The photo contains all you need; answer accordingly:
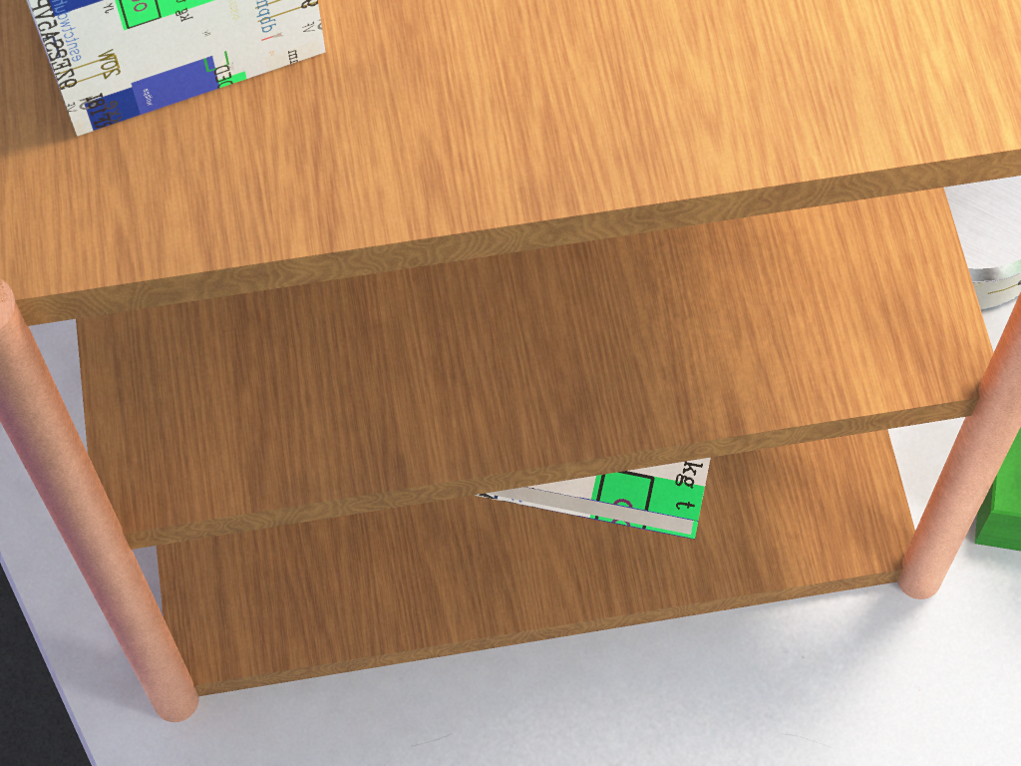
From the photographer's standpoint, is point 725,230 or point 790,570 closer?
point 725,230

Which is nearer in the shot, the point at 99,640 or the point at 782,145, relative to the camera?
the point at 782,145

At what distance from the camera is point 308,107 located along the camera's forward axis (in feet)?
1.909

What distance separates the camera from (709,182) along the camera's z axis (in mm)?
570

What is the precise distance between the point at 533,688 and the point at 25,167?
0.373m

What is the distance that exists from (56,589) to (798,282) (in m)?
0.348

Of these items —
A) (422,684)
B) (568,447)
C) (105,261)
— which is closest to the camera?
(105,261)

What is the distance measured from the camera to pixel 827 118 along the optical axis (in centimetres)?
57.9

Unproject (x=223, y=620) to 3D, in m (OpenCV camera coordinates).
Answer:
(-0.118, 0.098, 0.864)

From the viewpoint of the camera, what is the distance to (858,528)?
880 mm

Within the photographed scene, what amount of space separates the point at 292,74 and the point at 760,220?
0.227 metres

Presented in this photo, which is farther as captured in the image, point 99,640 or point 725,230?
point 99,640

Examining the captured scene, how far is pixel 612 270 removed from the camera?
2.449 feet

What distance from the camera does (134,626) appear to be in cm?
75.7

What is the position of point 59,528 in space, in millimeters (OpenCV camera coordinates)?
(-145, 47, 677)

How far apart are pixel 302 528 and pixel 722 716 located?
0.190 meters

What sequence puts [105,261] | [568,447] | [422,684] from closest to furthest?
[105,261] < [568,447] < [422,684]

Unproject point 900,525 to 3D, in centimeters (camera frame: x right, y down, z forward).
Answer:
(16.3, 5.9, 88.0)

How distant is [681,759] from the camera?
852 mm

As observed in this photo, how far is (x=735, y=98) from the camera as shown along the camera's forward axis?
0.582 meters

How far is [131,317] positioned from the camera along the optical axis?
0.740 m

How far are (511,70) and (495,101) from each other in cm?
1.1

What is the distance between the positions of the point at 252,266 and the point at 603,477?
33.2cm
